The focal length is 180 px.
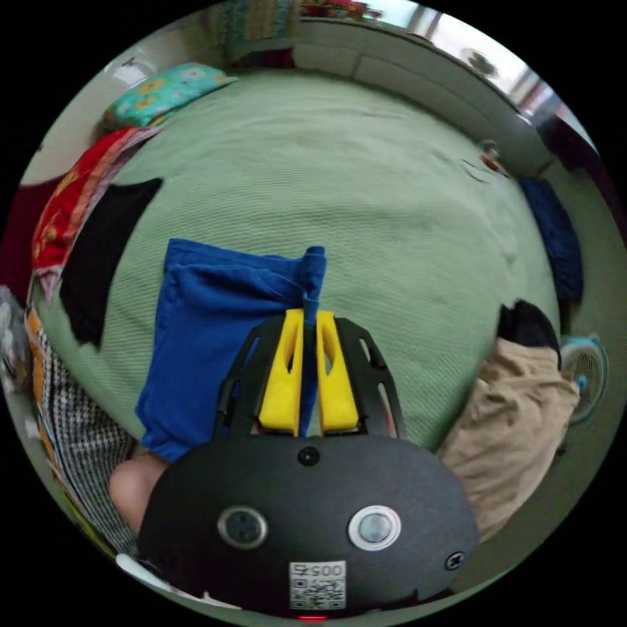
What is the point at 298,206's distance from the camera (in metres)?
0.247

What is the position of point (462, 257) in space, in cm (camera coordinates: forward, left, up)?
(27.1, -28.1, 11.6)

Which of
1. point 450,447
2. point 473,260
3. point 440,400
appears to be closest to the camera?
point 450,447

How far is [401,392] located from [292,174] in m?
0.381

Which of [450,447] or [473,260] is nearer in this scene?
[450,447]

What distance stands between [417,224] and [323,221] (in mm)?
169

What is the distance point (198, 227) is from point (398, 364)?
0.355m

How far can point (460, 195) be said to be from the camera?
1.021 ft

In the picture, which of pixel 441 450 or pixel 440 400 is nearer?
pixel 441 450

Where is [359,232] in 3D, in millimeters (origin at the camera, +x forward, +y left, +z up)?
(253, -66, 127)

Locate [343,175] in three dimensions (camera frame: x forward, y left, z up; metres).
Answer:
(0.266, -0.049, 0.253)

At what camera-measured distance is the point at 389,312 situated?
0.794 ft

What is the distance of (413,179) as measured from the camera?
0.954 feet

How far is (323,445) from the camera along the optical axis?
0.155ft

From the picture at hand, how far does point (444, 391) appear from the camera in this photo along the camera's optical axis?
0.748ft

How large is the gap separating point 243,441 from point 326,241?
24.9 cm

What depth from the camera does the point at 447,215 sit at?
285 millimetres

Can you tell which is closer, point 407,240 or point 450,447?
point 450,447

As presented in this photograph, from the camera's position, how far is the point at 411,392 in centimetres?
22.8

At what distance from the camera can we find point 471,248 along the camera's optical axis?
0.915ft

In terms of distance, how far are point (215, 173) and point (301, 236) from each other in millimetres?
219

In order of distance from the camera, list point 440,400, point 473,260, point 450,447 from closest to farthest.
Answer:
point 450,447
point 440,400
point 473,260

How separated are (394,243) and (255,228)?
0.692 feet
